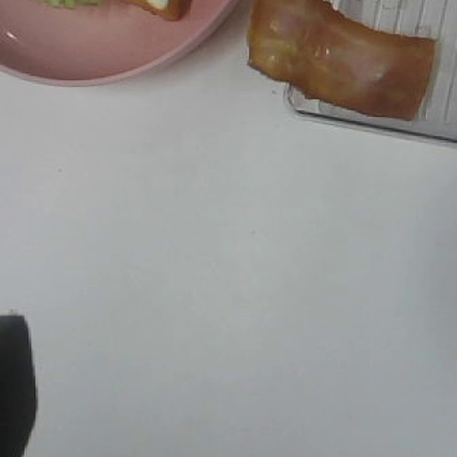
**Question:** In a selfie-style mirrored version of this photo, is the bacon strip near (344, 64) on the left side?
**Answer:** yes

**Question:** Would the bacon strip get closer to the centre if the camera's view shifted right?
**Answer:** yes

